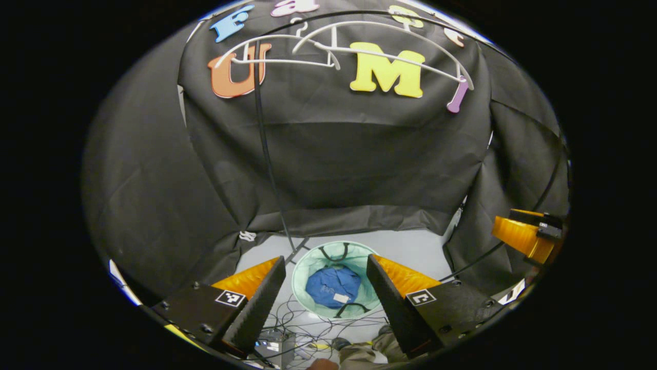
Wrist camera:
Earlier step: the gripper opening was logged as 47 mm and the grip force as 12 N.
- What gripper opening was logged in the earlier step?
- 47 mm
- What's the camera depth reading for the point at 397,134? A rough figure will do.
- 681 mm
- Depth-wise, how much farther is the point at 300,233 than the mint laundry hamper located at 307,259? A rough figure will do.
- 527 mm
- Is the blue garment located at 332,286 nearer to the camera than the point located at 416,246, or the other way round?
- the blue garment
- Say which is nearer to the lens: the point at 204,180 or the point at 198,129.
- the point at 198,129
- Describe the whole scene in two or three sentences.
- A wide fisheye view shows a gripper with black and orange fingers above a round mint container holding blue fabric. Behind it hangs a dark cloth backdrop decorated with colourful letters, with white wire shapes in front of it. Tangled cables lie near the bottom of the view.
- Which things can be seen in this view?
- Gripper fingers, mint container, blue fabric, colourful letters, dark backdrop, white wire shapes, cables
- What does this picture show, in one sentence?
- A gripper with orange and black fingers is positioned near a mint container with blue fabric inside, in front of a dark backdrop with colourful letters.
